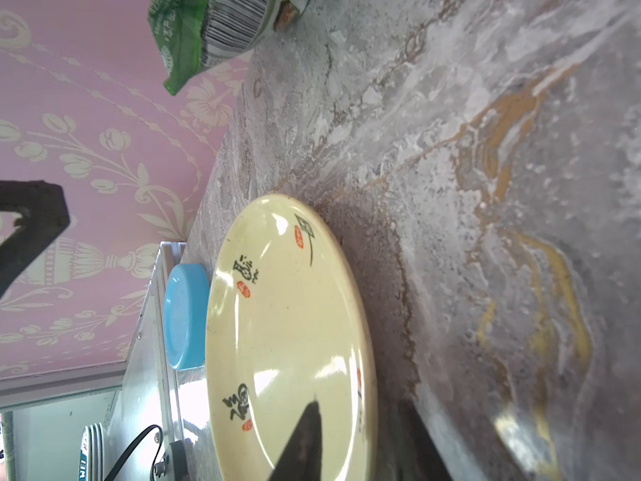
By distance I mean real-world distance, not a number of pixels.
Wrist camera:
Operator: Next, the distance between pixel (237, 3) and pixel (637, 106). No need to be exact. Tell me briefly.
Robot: Straight-line distance, pixel (237, 3) to pixel (637, 106): 16 centimeters.
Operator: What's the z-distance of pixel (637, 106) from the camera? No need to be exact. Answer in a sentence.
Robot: Relative to the camera, pixel (637, 106) sits at a depth of 6 centimeters.
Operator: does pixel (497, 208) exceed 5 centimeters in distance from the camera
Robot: Yep
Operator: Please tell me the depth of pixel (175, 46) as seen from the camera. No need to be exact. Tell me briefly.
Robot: The z-distance from the camera to pixel (175, 46) is 15 centimeters.
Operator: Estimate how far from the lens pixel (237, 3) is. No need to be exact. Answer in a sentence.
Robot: The estimated depth of pixel (237, 3) from the camera is 15 centimeters.
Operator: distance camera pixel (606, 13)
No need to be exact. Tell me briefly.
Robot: The z-distance from the camera to pixel (606, 13) is 7 centimeters.
